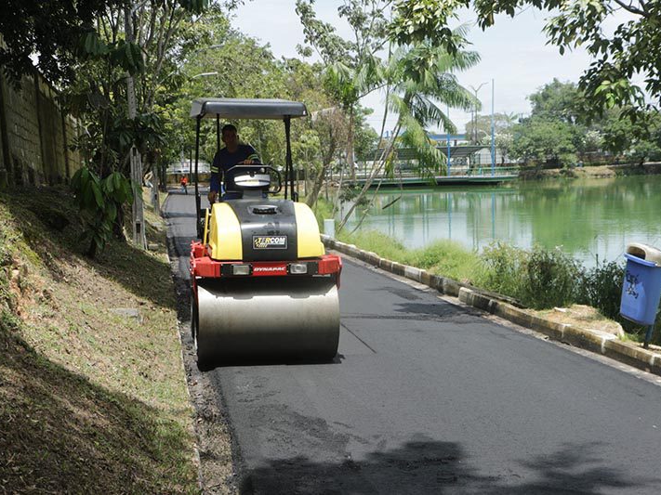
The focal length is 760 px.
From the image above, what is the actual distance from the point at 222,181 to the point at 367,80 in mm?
15484

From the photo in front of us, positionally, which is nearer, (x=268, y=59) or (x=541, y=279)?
(x=541, y=279)

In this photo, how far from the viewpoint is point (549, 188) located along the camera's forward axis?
70.8 meters

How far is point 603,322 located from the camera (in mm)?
9928

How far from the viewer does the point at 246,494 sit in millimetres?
4925

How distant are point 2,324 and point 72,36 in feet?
27.5

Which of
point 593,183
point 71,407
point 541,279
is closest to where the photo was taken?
point 71,407

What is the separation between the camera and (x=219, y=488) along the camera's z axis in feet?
16.6

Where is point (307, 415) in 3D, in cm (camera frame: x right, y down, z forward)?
(-20, 144, 645)

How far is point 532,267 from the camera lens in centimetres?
1195

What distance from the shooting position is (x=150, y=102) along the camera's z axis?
18.3m

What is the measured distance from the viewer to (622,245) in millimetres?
23748

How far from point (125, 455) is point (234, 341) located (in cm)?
306

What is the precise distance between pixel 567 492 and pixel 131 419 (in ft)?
9.99

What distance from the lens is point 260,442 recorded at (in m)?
5.84

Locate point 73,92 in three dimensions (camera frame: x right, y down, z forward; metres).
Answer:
(-5.13, -3.11, 15.06)

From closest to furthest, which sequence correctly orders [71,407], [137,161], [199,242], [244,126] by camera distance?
1. [71,407]
2. [199,242]
3. [137,161]
4. [244,126]

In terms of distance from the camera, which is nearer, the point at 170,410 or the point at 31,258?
the point at 170,410

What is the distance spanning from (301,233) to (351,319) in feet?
10.2

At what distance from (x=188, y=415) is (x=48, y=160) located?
12.5m

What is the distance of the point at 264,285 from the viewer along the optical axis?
7.95 m

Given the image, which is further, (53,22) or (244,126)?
(244,126)

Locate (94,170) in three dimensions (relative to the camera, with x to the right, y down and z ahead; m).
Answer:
(-4.32, -1.41, 13.77)
